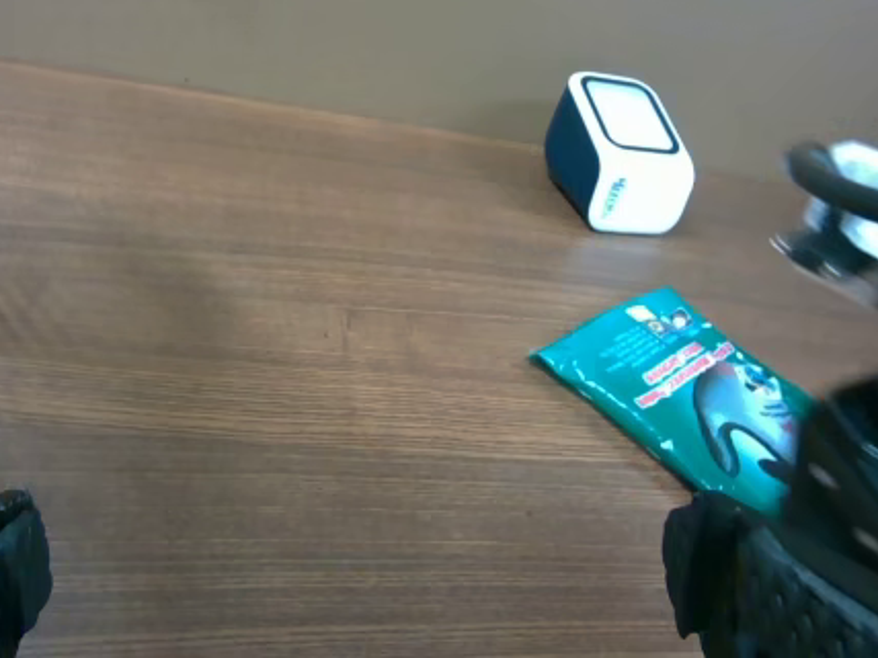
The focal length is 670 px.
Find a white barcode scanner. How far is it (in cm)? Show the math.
Position in the image: (618, 156)
Endpoints: (546, 152), (686, 152)
Size in the image = 686 − 546 = 140 px
Physical size ≈ 11.1 cm
Distance = focal length × physical size ÷ size in the image = 670 × 11.1 ÷ 140 = 53.1 cm
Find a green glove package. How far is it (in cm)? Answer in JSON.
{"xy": [696, 400], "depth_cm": 36.6}
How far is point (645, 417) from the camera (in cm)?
35.2
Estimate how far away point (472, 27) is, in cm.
57.7
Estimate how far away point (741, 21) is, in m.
0.597
